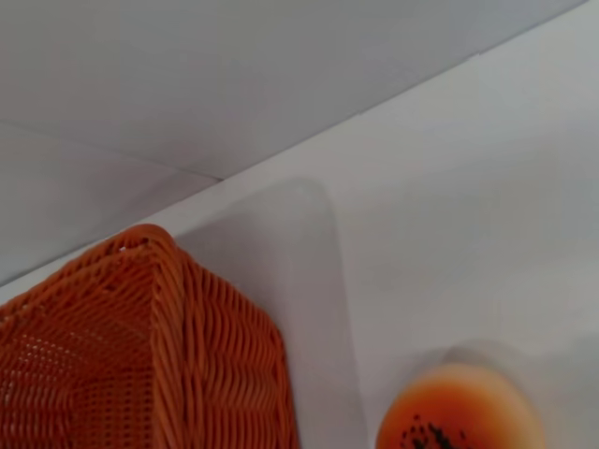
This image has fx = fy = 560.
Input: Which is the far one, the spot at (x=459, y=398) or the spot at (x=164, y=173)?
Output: spot at (x=164, y=173)
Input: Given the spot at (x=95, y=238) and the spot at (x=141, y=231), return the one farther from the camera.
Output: spot at (x=95, y=238)
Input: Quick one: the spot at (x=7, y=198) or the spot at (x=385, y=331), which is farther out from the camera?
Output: spot at (x=7, y=198)
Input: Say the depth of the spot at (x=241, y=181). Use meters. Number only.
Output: 0.363
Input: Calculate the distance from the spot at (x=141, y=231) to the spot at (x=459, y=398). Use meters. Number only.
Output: 0.148
